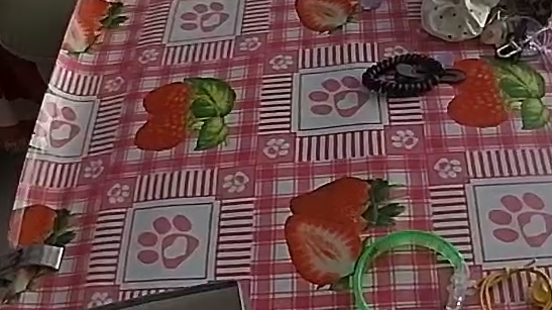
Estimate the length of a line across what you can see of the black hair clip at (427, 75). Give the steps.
True size ≈ 8.6 cm
Edge pixels: (362, 75), (465, 75)
Size in pixels = 465 - 362 = 103 px
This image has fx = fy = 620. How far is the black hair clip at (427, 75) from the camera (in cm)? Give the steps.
Distance = focal length · true size / size in pixels = 620 · 8.6 / 103 = 51.8 cm
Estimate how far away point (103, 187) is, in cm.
47.2
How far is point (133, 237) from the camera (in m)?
0.447
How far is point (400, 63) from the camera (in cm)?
49.8
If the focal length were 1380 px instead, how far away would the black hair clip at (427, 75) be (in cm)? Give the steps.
Distance = focal length · true size / size in pixels = 1380 · 8.6 / 103 = 115.2 cm
